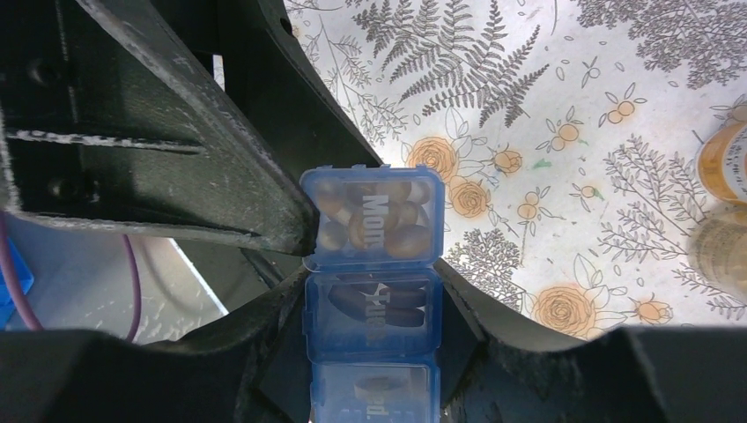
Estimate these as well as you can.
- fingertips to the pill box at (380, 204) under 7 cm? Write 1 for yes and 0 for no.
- 1
